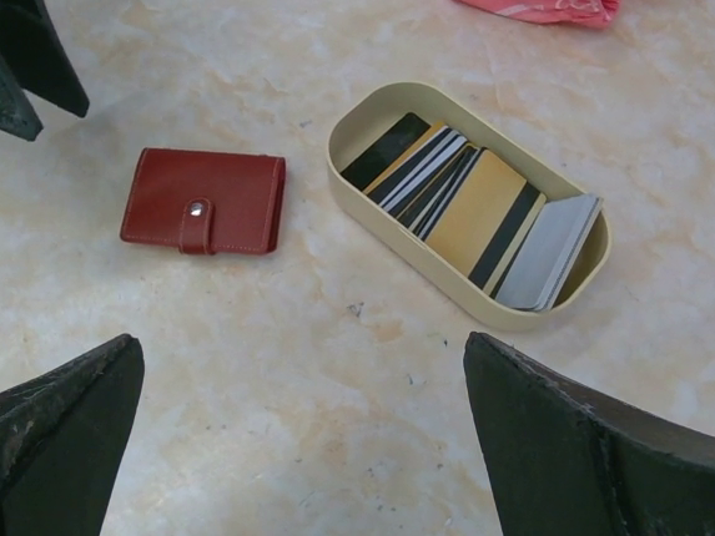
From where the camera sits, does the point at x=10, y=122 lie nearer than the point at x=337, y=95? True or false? True
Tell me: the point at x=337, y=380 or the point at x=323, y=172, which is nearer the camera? The point at x=337, y=380
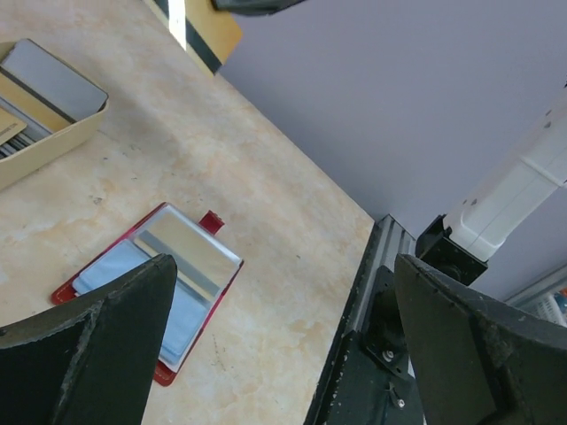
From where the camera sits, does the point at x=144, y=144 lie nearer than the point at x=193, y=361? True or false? False
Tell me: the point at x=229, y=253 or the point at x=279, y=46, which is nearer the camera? The point at x=229, y=253
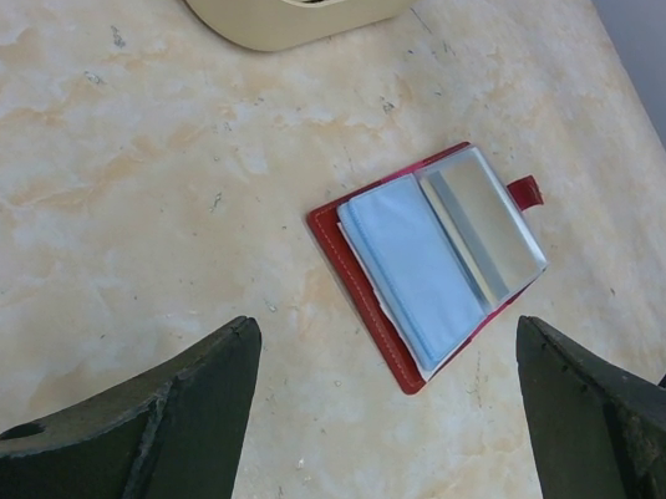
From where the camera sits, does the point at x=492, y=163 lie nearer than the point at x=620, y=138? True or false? True
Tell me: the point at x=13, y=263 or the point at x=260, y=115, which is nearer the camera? The point at x=13, y=263
